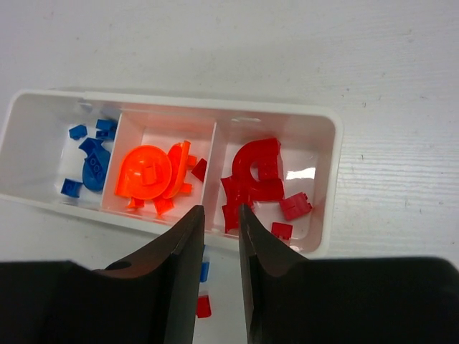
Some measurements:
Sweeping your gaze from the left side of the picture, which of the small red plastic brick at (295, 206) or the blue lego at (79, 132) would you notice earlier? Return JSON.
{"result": "the blue lego"}
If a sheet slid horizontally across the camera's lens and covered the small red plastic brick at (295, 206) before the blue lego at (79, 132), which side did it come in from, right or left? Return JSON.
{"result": "right"}
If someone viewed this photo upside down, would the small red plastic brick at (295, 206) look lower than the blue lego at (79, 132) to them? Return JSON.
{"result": "no"}
